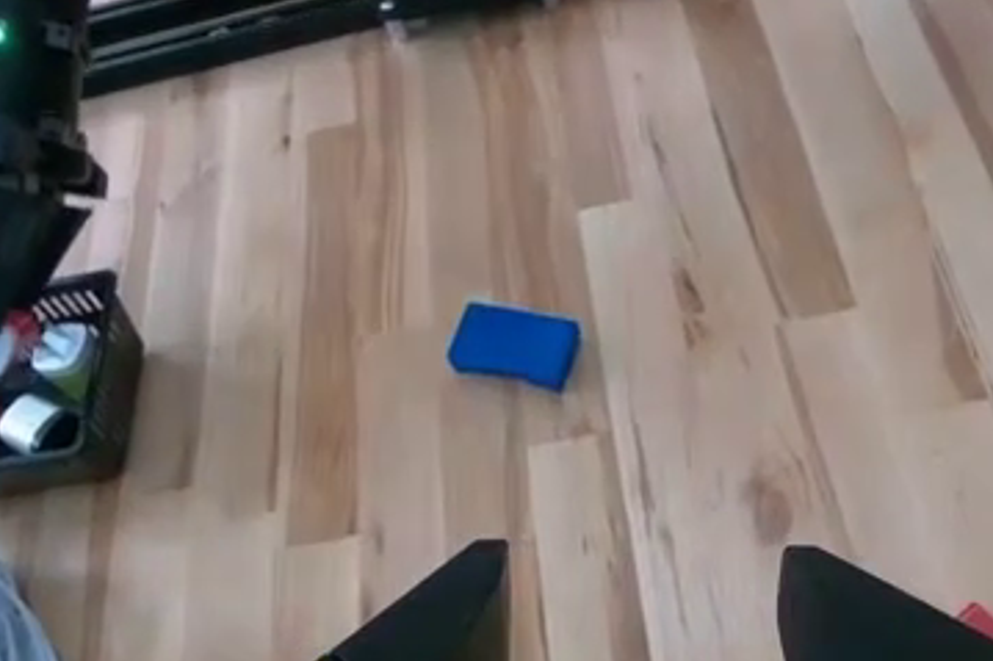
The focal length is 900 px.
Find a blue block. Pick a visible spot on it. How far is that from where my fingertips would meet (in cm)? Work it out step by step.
Where the fingertips would meet: at (660, 598), depth ≈ 11.0 cm
Blue block: at (513, 341), depth ≈ 45.8 cm
Forward = object depth - fingertip depth = 45.8 - 11.0 = 34.8 cm
Right of the fingertips ≈ -4.3 cm
Down from the fingertips ≈ -7.0 cm
Distance = √(forward² + right² + down²) = √(34.8² + (-4.3)² + (-7.0)²) = 35.8 cm
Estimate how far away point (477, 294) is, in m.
0.497
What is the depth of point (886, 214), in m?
0.474
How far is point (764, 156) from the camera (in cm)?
50.6
